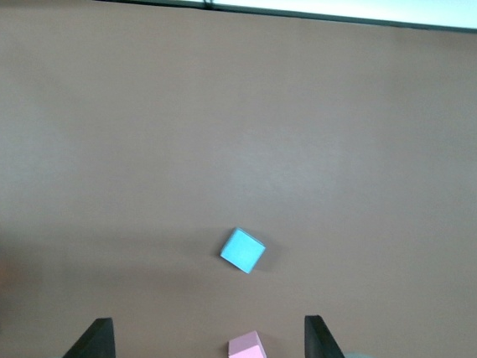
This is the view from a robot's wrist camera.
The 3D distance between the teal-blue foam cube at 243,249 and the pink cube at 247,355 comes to 0.197 m.
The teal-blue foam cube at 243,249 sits 0.596 m from the camera.
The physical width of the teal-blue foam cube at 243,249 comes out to 0.065 m.
